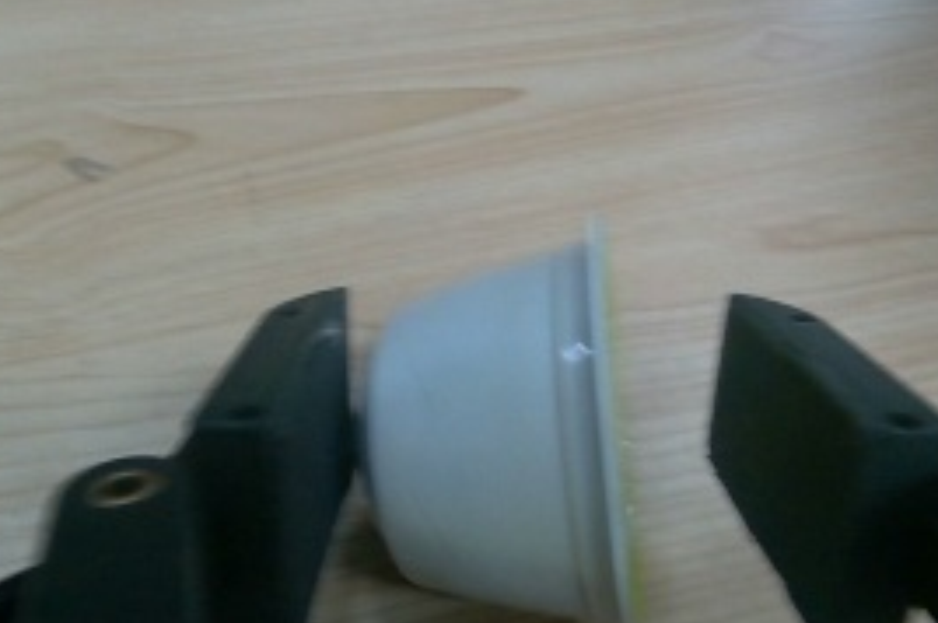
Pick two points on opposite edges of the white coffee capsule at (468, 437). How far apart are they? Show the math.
True span ≈ 2.7 cm
Endpoints: (367, 447), (611, 424)
Apparent span = √((611 − 367)² + (447 − 424)²) = 245 px
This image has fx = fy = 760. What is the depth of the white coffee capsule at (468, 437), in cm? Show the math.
Depth = focal length × true span / apparent span = 760 × 2.7 / 245 = 8.4 cm
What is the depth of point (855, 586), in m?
0.073
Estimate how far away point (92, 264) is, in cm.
14.0
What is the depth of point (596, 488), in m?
0.085
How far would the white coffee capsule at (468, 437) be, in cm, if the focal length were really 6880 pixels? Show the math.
Depth = focal length × true span / apparent span = 6880 × 2.7 / 245 = 75.8 cm
